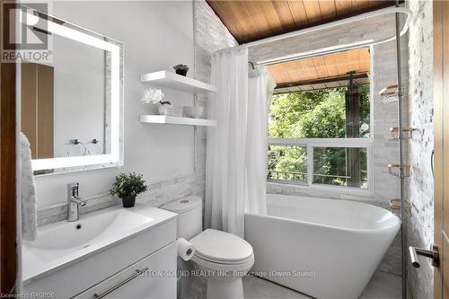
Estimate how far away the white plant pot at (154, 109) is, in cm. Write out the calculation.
Edge pixels: (144, 104), (162, 114)
Physical size: about 17.2 cm
Size in the image = sqrt((162 - 144)^2 + (114 - 104)^2) = 21 px
Focal length: about 220 px
Distance = focal length * physical size / size in the image = 220 * 17.2 / 21 = 180.2 cm
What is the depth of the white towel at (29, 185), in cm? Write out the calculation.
Edge pixels: (25, 135), (30, 240)
Physical size: about 26.4 cm
Size in the image = sqrt((30 - 25)^2 + (240 - 135)^2) = 105 px
Distance = focal length * physical size / size in the image = 220 * 26.4 / 105 = 55.3 cm
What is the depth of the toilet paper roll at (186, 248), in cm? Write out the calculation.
Edge pixels: (184, 238), (184, 261)
Physical size: about 15.9 cm
Size in the image = 261 - 238 = 23 px
Distance = focal length * physical size / size in the image = 220 * 15.9 / 23 = 152.1 cm
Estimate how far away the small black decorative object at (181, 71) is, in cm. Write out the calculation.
Edge pixels: (173, 68), (188, 68)
Physical size: about 13.5 cm
Size in the image = 188 - 173 = 15 px
Distance = focal length * physical size / size in the image = 220 * 13.5 / 15 = 198.0 cm
